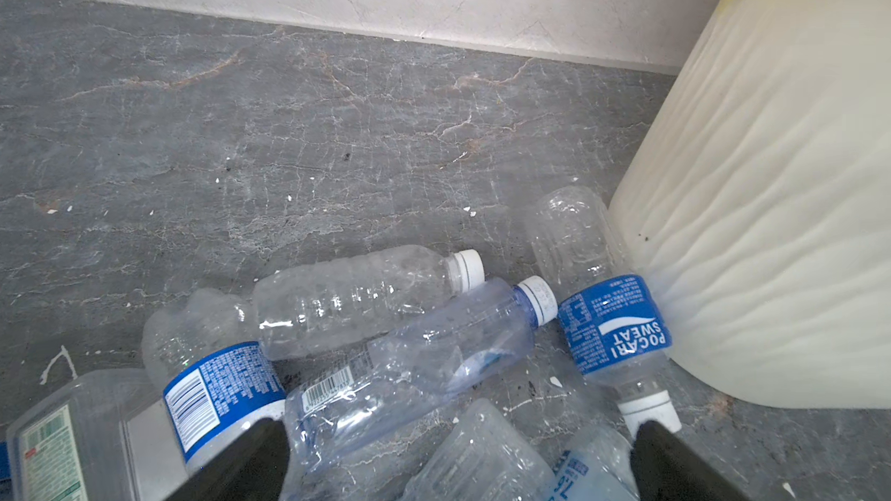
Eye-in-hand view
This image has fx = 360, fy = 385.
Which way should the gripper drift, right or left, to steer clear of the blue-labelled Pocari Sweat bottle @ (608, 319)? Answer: left
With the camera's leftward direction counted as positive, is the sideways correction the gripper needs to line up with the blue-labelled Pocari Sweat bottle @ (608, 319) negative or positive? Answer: negative
